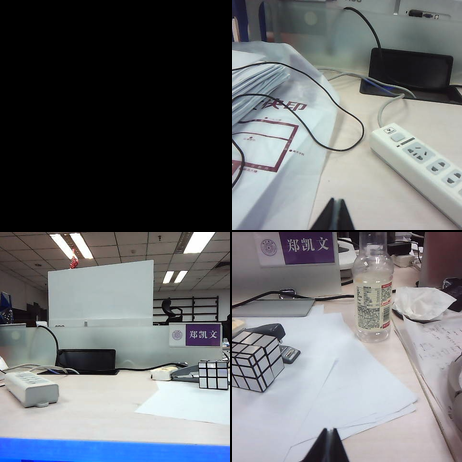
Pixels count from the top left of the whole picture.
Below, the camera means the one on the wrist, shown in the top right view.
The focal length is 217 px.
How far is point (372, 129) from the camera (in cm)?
40.3
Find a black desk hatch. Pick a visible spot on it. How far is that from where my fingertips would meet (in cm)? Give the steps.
Where the fingertips would meet: pixel (337, 202), depth ≈ 9.5 cm
Black desk hatch: pixel (414, 72), depth ≈ 59.8 cm
Forward = object depth − fingertip depth = 59.8 − 9.5 = 50.3 cm
Right of the fingertips ≈ 16.3 cm
Down from the fingertips ≈ -15.7 cm
Total distance = √(forward² + right² + down²) = √(50.3² + 16.3² + (-15.7)²) = 55.2 cm
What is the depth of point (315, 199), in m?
0.265
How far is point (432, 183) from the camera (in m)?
0.261
